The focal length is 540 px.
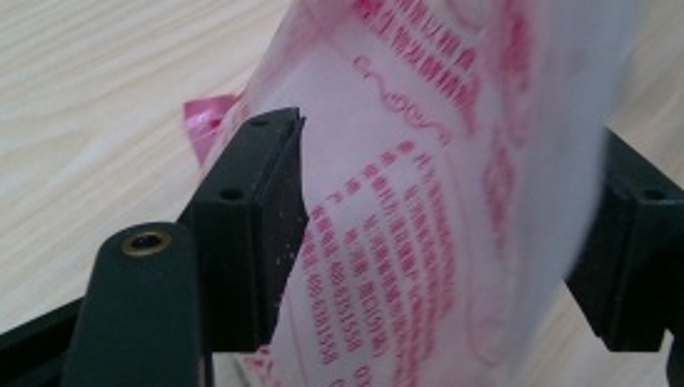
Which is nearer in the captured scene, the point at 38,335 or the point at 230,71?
the point at 38,335

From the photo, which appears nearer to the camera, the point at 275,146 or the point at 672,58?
the point at 275,146

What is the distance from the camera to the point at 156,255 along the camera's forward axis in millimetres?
74

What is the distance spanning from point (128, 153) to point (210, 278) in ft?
0.435

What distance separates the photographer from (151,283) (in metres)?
0.069

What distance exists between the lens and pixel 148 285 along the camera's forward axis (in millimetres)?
68

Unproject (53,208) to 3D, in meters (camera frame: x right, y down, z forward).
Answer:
(-0.094, 0.005, 0.186)

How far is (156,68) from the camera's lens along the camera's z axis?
0.221 meters

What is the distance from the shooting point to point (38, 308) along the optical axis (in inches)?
6.59

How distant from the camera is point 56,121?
0.206 meters

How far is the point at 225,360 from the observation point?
6.19 inches

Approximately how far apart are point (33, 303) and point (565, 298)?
6.31 inches

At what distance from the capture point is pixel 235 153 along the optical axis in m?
0.090

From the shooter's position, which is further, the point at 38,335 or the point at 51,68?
the point at 51,68

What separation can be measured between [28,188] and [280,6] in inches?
4.92

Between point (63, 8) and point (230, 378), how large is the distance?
18.1 cm

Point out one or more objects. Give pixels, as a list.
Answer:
- bag (443, 181)

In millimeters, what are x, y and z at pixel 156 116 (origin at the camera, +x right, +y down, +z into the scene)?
(-69, -29, 207)
